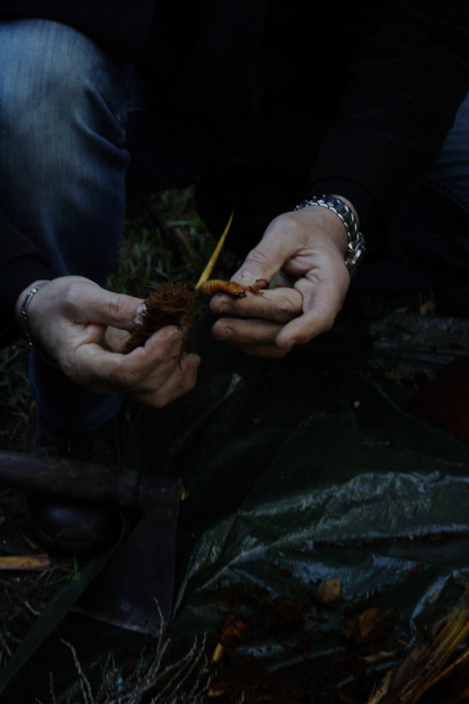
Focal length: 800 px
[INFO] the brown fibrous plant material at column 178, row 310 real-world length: 11 centimeters.
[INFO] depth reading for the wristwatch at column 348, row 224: 71 centimeters.
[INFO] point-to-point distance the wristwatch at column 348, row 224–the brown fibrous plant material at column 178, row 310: 20 centimeters.
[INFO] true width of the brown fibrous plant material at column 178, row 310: 5 centimeters.
